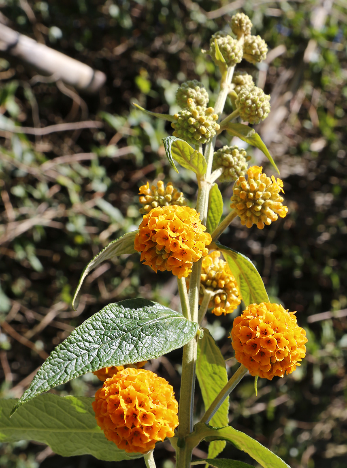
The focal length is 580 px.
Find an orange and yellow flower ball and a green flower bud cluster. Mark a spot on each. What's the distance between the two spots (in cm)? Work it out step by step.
Orange and yellow flower ball: pixel (136, 409), depth ≈ 17.7 cm
Green flower bud cluster: pixel (159, 196), depth ≈ 21.2 cm
Gap across the image ≈ 6.8 cm
Depth gap = 21.2 − 17.7 = 3.5 cm
Distance = √(gap across the image² + depth gap²) = √(6.8² + 3.5²) = 7.6 cm
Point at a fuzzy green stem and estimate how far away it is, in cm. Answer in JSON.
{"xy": [224, 393], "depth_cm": 19.5}
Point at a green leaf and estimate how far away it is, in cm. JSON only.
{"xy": [112, 342], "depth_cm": 17.8}
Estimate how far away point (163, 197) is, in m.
0.212
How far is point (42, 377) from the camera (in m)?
0.167
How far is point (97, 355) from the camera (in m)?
0.174
